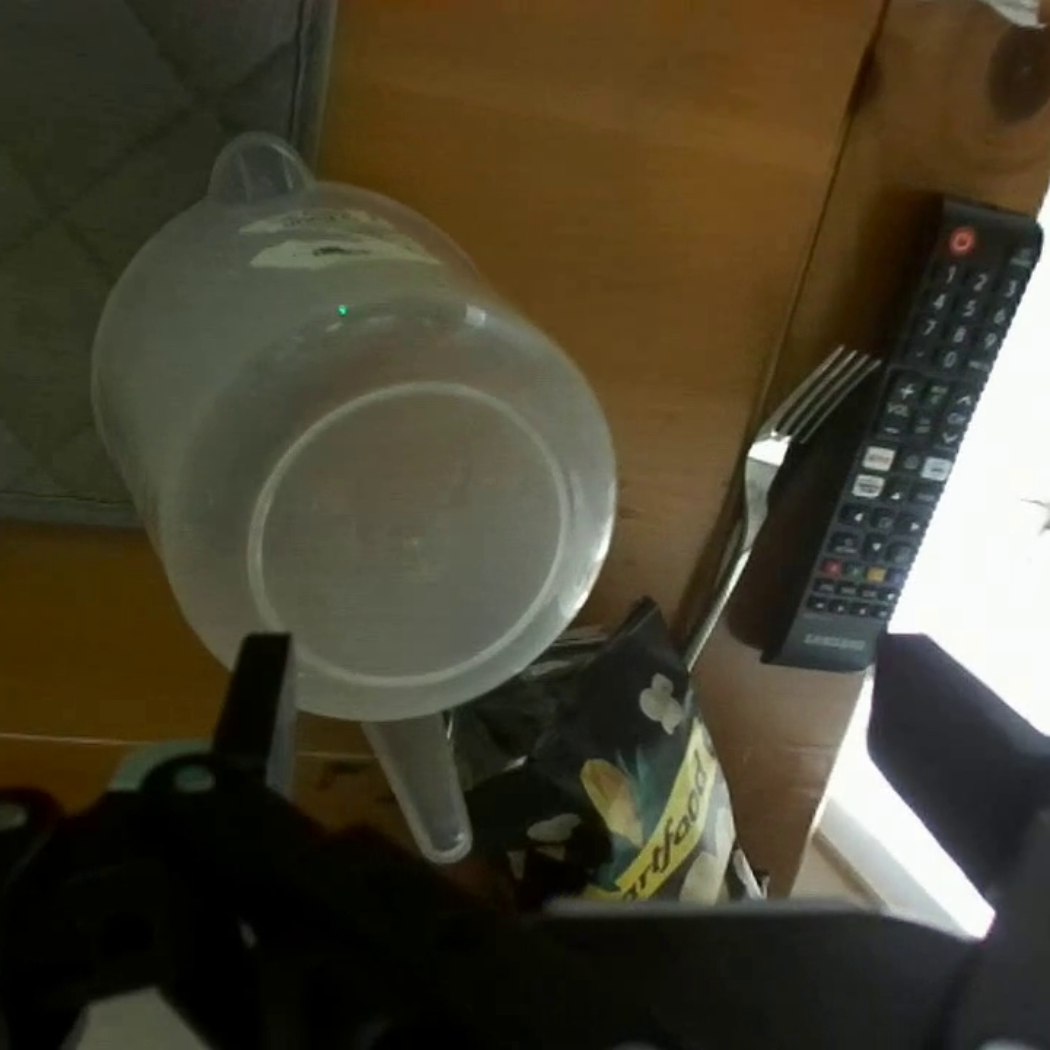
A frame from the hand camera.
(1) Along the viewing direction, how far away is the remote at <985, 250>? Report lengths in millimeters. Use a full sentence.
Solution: The range from the camera to the remote at <985, 250> is 346mm.
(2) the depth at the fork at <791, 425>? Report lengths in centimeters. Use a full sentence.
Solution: Relative to the camera, the fork at <791, 425> sits at a depth of 37.6cm.
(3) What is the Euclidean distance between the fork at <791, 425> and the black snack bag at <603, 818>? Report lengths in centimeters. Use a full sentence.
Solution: The distance from the fork at <791, 425> to the black snack bag at <603, 818> is 15.5cm.
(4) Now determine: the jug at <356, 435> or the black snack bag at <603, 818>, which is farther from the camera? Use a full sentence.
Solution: Of the two, the jug at <356, 435> and the black snack bag at <603, 818>, the farther is the black snack bag.
